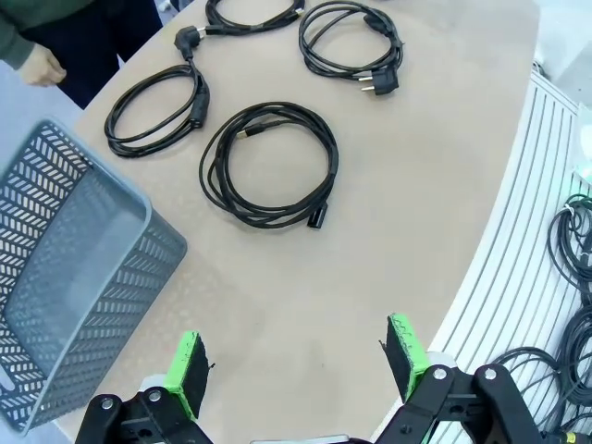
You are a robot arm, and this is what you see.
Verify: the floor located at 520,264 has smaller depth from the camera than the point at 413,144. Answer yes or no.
No
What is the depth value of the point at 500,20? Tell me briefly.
It's about 19.1 inches away.
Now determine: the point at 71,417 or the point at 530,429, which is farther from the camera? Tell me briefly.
The point at 71,417.
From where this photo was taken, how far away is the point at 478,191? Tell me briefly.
Depth: 15.5 inches.
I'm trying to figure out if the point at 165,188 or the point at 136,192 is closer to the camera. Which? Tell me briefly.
The point at 136,192 is closer.
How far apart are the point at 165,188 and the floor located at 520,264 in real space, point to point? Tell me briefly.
About 23.6 inches, straight-line.
